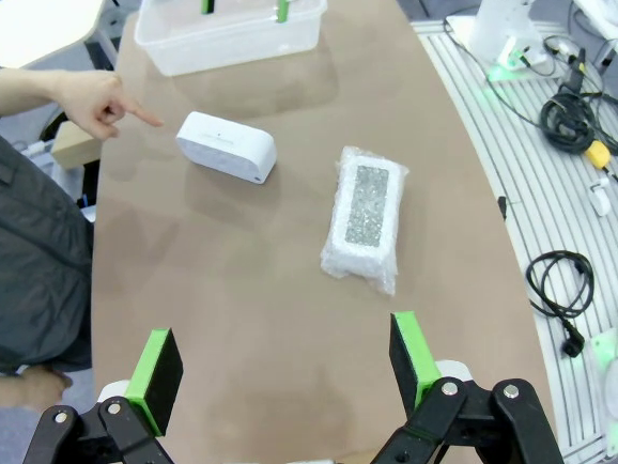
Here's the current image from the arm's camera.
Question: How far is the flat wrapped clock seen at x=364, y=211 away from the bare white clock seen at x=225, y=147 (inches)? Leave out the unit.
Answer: 7.8

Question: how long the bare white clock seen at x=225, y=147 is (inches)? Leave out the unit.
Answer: 5.6

